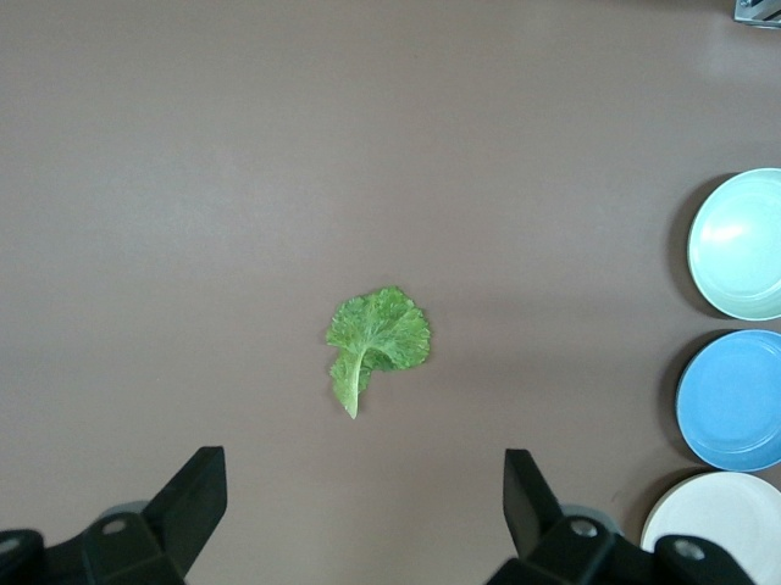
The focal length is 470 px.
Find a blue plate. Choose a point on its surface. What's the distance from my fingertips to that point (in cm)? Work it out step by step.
Where the fingertips would meet: at (364, 476), depth ≈ 16.4 cm
Blue plate: at (727, 407), depth ≈ 64.9 cm
Ahead = object depth - fingertip depth = 64.9 - 16.4 = 48.5 cm
Right of the fingertips ≈ 47.2 cm
Down from the fingertips ≈ 9.0 cm
Distance = √(ahead² + right² + down²) = √(48.5² + 47.2² + 9.0²) = 68.3 cm
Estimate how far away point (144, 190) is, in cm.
58.9
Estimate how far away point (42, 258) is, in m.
0.591
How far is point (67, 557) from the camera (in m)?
0.102
